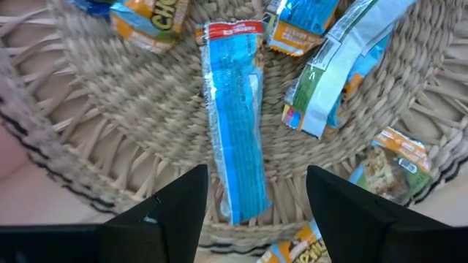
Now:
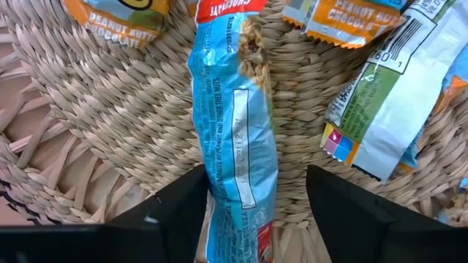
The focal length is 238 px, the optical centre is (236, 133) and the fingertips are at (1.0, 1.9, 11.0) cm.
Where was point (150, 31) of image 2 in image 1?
[168, 43]
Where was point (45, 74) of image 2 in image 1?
[87, 72]
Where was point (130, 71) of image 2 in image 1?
[151, 70]
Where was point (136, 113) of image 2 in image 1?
[154, 100]
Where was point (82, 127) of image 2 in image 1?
[112, 111]
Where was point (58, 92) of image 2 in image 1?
[96, 85]
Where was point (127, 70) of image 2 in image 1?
[149, 69]
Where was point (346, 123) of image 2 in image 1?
[296, 102]
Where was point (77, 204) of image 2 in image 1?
[104, 171]
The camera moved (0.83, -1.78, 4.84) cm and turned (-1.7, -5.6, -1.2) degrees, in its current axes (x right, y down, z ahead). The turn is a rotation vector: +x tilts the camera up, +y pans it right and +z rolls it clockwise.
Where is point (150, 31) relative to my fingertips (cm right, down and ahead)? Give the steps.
Match in image 1: (168, 43)
Lens distortion: small
With the camera's turn undone = (168, 43) rotated by (1.7, 5.6, 1.2) degrees = (194, 36)
Shift in x = 194 - 150 = 44 px
Pixels from centre = 194 - 236 = -42 px
Depth = (focal length × move right - pixels from centre × move ahead) / shift = (238 × 0.83 - (-42) × 4.84) / 44 = (197.54 - (-203.28)) / 44 = 400.82 / 44 = 9.1 cm
Right of the camera = (x - centre x) × depth / focal length = (150 - 236) × 9.1 / 238 = -3.3 cm
Down from the camera = (y - centre y) × depth / focal length = (31 - 133) × 9.1 / 238 = -3.9 cm
Offset = (right, down, depth) - fingertips = (-3.3, -3.9, 9.1) - (1.0, 1.9, 11.0) = (-4.3, -5.8, -1.9) cm
Between the fingers? no
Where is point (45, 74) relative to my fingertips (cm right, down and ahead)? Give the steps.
Match in image 1: (87, 72)
Lens distortion: small
With the camera's turn undone = (87, 72) rotated by (1.7, 5.6, 1.2) degrees = (118, 65)
Shift in x = 118 - 45 = 73 px
Pixels from centre = 118 - 236 = -118 px
Depth = (focal length × move right - pixels from centre × move ahead) / shift = (238 × 0.83 - (-118) × 4.84) / 73 = (197.54 - (-571.12)) / 73 = 768.66 / 73 = 10.5 cm
Right of the camera = (x - centre x) × depth / focal length = (45 - 236) × 10.5 / 238 = -8.4 cm
Down from the camera = (y - centre y) × depth / focal length = (74 - 133) × 10.5 / 238 = -2.6 cm
Offset = (right, down, depth) - fingertips = (-8.4, -2.6, 10.5) - (1.0, 1.9, 11.0) = (-9.4, -4.5, -0.5) cm
Between the fingers? no
